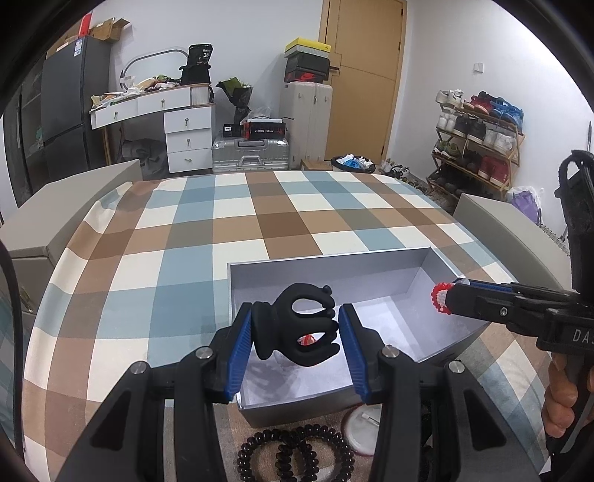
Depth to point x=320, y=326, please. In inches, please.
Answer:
4.5 in
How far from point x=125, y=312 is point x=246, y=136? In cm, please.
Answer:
130.0 cm
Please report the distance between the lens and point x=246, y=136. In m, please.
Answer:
1.218 m
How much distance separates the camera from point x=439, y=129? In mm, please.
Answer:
1207 mm
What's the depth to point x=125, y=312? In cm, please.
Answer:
17.1 cm
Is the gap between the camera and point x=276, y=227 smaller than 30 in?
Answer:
yes
